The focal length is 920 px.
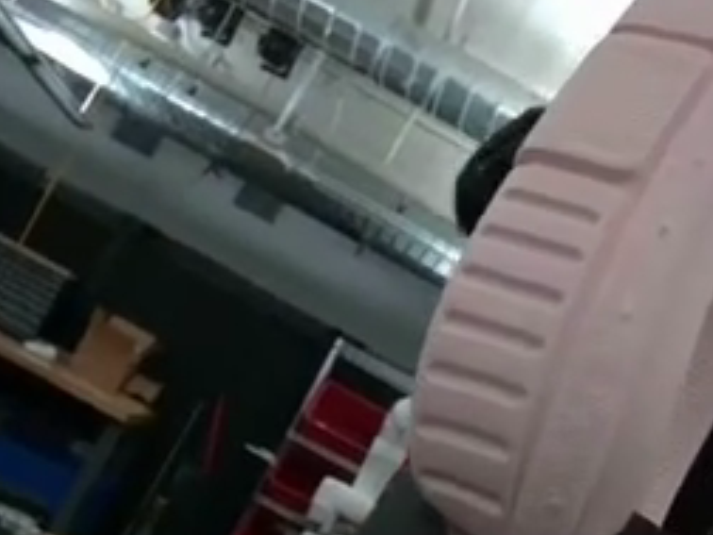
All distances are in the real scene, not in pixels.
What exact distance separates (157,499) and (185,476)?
6.46 inches

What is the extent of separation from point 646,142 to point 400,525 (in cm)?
4.3

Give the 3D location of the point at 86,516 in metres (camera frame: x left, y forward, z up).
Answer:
(1.259, 4.259, -1.167)

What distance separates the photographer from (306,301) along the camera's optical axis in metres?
4.810

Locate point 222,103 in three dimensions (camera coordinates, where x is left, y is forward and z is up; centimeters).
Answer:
(66.9, 479.6, 81.3)

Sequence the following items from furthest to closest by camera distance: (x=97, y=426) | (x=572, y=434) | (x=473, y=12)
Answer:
(x=97, y=426), (x=473, y=12), (x=572, y=434)

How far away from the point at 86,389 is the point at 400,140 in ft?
6.360

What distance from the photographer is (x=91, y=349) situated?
4.589 metres

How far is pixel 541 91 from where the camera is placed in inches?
159.89

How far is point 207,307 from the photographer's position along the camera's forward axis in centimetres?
472.9

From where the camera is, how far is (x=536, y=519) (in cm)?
8.0

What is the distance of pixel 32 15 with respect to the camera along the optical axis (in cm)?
491.2

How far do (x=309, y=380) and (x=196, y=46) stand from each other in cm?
167.9

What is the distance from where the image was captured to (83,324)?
4.681 metres

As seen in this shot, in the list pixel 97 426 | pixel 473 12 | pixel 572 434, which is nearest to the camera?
pixel 572 434

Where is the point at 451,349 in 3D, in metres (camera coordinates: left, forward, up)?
(-0.009, 0.085, -0.008)

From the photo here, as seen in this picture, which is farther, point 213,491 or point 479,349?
point 213,491

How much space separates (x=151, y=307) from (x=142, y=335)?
0.167 m

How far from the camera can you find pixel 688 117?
85mm

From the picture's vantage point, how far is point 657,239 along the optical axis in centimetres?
8.1

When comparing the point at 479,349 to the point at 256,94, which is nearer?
the point at 479,349

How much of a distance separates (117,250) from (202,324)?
59.3 cm
